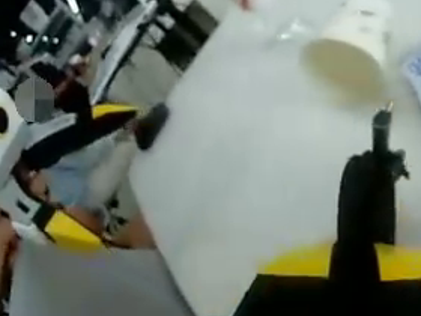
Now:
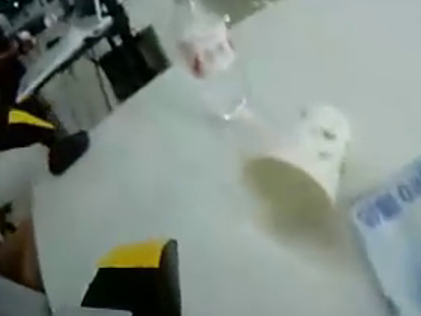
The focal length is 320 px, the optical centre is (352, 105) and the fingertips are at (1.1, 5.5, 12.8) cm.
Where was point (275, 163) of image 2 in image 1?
[324, 42]
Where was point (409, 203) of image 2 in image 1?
out of view
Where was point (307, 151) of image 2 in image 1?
[349, 27]
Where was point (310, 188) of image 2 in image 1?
[360, 59]
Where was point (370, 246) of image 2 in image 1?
out of view
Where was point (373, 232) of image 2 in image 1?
out of view
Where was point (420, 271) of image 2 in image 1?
out of view
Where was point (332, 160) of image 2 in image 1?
[375, 33]
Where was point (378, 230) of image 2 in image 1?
out of view
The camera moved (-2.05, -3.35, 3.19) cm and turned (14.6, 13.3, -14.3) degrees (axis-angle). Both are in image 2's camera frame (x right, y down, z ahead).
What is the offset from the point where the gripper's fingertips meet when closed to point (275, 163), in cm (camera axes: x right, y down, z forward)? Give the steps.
Match in image 1: (324, 42)
Lens distortion: small
With the camera's turn undone = (324, 42) rotated by (-14.6, -13.3, 14.3) degrees = (255, 108)
Disparity in y = 108 - 163 = -55 px
Pixels from centre = 108 - 105 = 3 px
Depth = (focal length * move down - pixels from centre * move ahead) / disparity = (320 * (-3.35) - 3 * 3.19) / (-55) = (-1072 - 9.57) / (-55) = -1081.57 / (-55) = 19.7 cm
Right of the camera: about -4.8 cm
Down from the camera: about 3.7 cm
Offset = (right, down, depth) - fingertips = (-4.8, 3.7, 19.7) - (1.1, 5.5, 12.8) = (-5.9, -1.8, 6.9) cm
If I closed now, would that point be between the fingertips? no
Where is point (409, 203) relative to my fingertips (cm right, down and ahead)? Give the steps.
Match in image 1: out of view, so can't triangulate
Depth by eye: about 20.8 cm
Right of the camera: about 3.9 cm
Down from the camera: about 6.7 cm
Offset = (right, down, depth) - fingertips = (3.9, 6.7, 20.8) - (1.1, 5.5, 12.8) = (2.8, 1.2, 8.0) cm
If I closed now, would that point be between the fingertips? no
